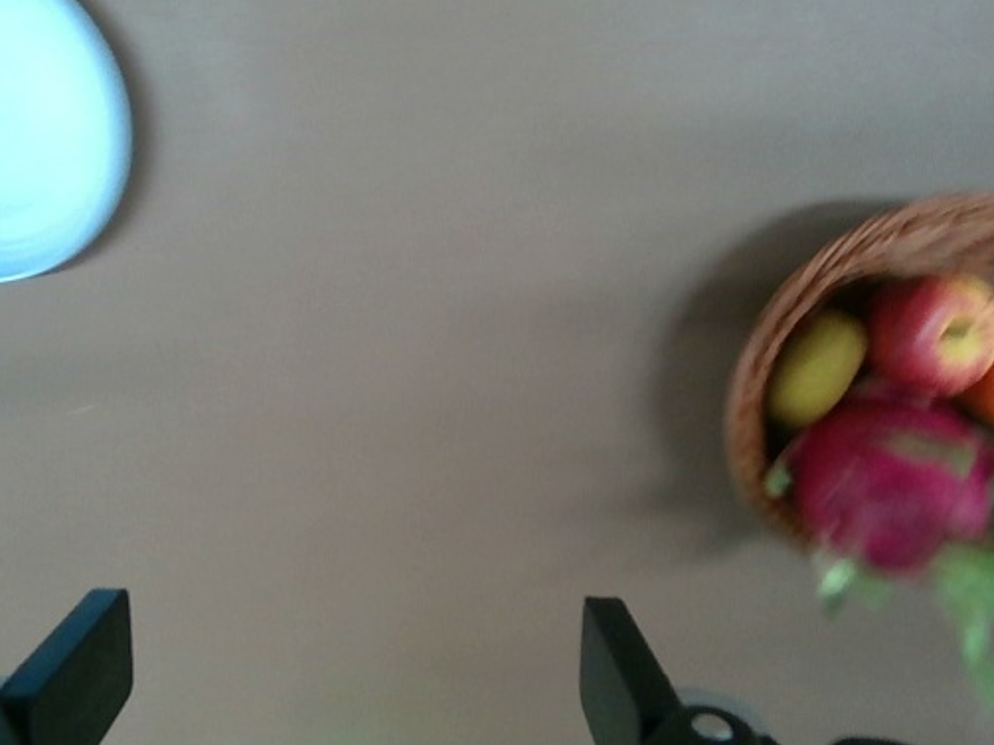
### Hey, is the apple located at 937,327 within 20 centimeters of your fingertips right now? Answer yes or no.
No.

